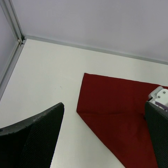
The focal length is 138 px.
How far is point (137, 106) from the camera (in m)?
0.605
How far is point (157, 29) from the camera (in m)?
0.611
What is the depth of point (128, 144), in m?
0.520
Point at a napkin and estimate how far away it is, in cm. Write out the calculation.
Pixel: (109, 91)
Opposite edges: (116, 157), (118, 78)
Span in pixels = √((118 − 116)² + (157 − 78)²) = 79 px
Actual span ≈ 33.1 cm
Distance from the camera = focal length × actual span ÷ span in pixels = 138 × 33.1 ÷ 79 = 57.8 cm
